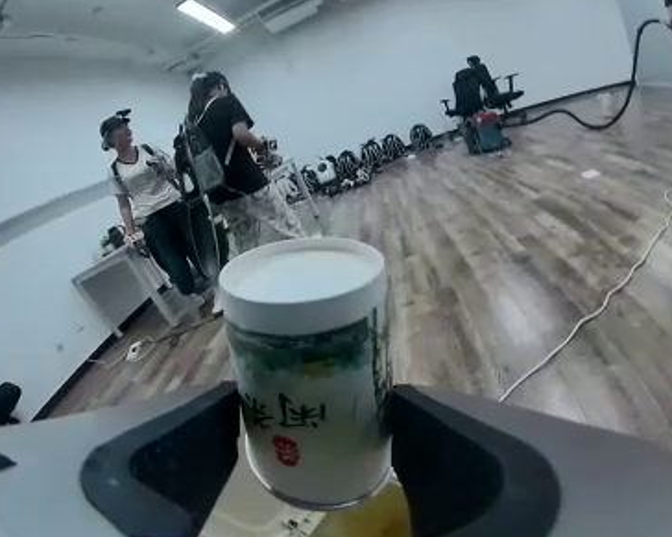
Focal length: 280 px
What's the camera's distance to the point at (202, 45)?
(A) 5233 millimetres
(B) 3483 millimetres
B
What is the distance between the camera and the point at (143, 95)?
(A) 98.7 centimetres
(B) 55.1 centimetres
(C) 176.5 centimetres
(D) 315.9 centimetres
D
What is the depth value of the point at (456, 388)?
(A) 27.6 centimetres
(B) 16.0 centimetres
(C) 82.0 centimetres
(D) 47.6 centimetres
C
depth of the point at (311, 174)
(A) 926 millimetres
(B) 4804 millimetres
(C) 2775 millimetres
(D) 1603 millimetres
B
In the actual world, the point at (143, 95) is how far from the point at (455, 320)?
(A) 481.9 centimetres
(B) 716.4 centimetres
A
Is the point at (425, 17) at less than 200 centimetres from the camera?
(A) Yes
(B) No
B
